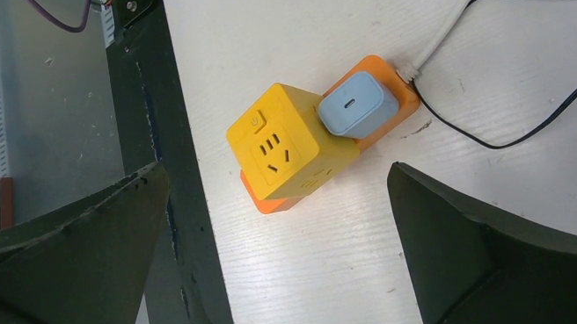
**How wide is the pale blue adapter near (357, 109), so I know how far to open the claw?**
roughly 4.3cm

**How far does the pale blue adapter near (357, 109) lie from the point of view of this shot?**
About 23.6cm from the camera.

